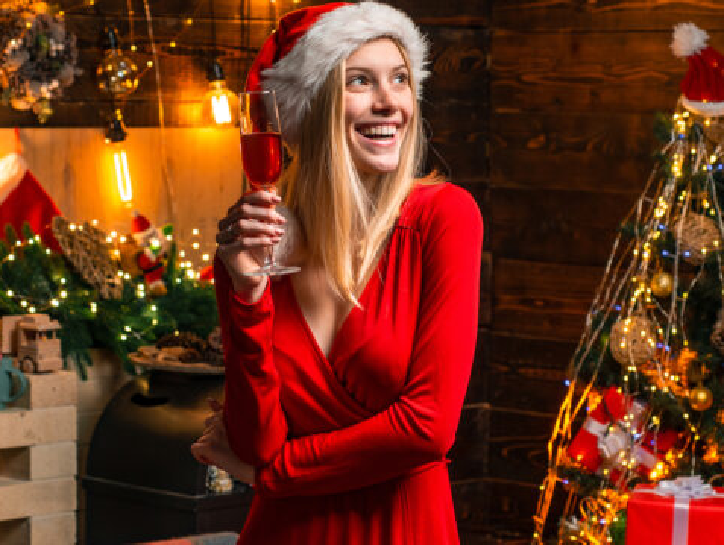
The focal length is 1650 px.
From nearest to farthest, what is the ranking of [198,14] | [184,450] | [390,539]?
1. [390,539]
2. [184,450]
3. [198,14]

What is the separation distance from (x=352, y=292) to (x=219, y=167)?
276cm

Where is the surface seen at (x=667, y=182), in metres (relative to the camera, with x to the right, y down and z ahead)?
(0.69, -0.20, 3.76)

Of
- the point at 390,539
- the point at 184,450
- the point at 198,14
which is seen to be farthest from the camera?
the point at 198,14

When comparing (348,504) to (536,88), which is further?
(536,88)

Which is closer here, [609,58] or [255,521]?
[255,521]

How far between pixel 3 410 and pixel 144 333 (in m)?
0.40

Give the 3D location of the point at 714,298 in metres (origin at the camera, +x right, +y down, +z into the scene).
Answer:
(0.77, 0.06, 3.67)

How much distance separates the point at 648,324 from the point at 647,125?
3.51ft

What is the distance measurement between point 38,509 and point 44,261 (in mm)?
649

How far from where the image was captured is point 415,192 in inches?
78.4

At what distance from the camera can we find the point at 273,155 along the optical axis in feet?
5.89

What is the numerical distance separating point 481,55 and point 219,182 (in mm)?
925

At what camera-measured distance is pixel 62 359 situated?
149 inches

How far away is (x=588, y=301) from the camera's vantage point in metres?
4.77

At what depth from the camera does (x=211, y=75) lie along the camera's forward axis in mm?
4450

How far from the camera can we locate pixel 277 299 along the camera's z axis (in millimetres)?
1977

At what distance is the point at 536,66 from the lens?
4912 mm

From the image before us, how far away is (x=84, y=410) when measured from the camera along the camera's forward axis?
12.7 feet

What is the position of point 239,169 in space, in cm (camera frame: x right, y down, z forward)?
(-35, -29, 467)

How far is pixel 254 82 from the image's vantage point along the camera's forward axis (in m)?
2.03

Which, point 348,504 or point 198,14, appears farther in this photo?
point 198,14

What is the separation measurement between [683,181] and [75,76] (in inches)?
62.1
